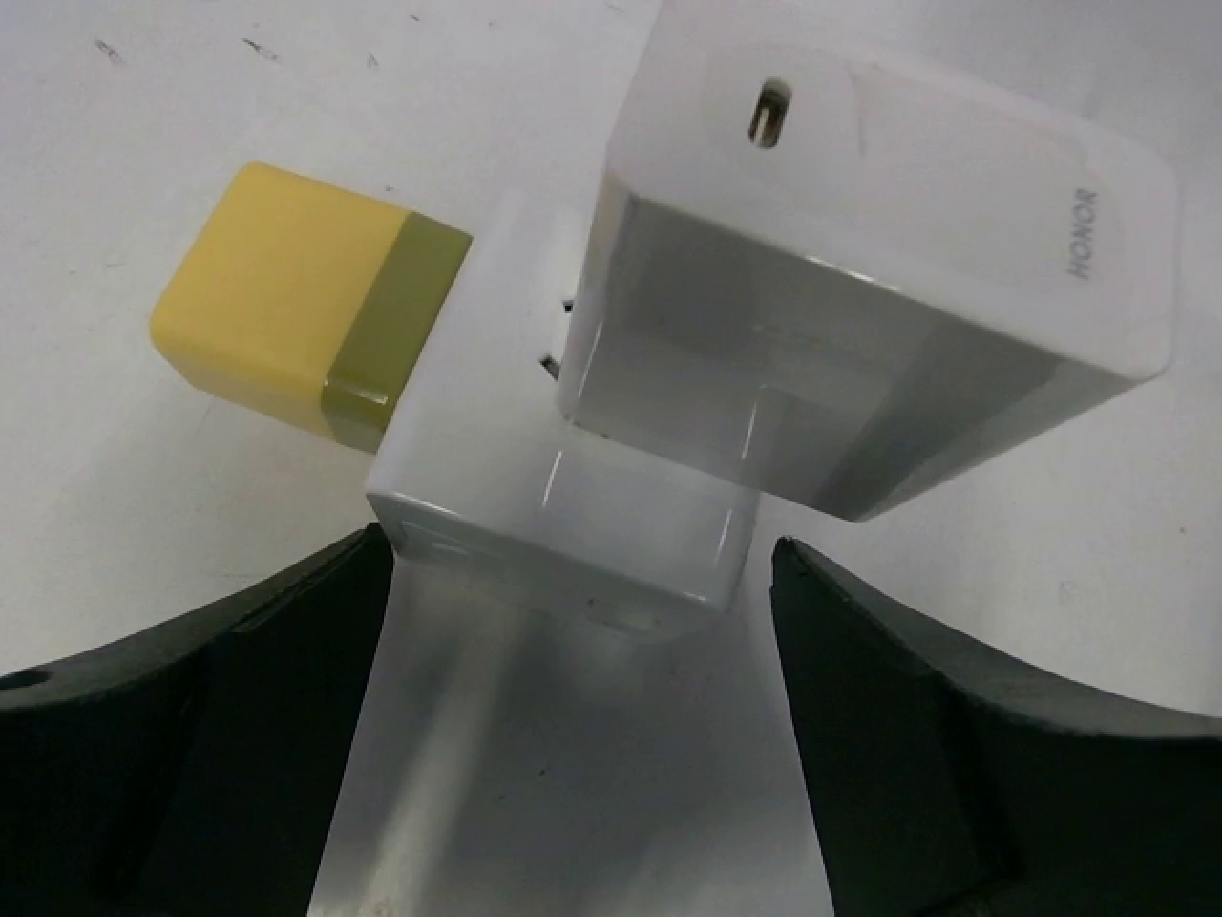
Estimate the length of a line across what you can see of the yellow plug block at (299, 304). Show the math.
Real size ≈ 4.2 cm
Edges: (252, 408), (349, 194)
Apparent size = √((349 - 252)² + (408 - 194)²) = 235 px
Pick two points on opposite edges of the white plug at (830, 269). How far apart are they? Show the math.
Real size ≈ 5.1 cm
Edges: (602, 188), (1140, 380)
Apparent size = √((1140 - 602)² + (380 - 188)²) = 571 px
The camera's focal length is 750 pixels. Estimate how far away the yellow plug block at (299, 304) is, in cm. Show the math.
Distance from the camera = focal length · real size / apparent size = 750 · 4.2 / 235 = 13.4 cm
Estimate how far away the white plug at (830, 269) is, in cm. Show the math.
Distance from the camera = focal length · real size / apparent size = 750 · 5.1 / 571 = 6.7 cm
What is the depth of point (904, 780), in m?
0.08
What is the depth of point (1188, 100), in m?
0.25
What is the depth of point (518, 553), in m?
0.12
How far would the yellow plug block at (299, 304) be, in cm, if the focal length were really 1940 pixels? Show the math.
Distance from the camera = focal length · real size / apparent size = 1940 · 4.2 / 235 = 34.7 cm
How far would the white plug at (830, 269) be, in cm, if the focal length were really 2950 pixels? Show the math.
Distance from the camera = focal length · real size / apparent size = 2950 · 5.1 / 571 = 26.3 cm
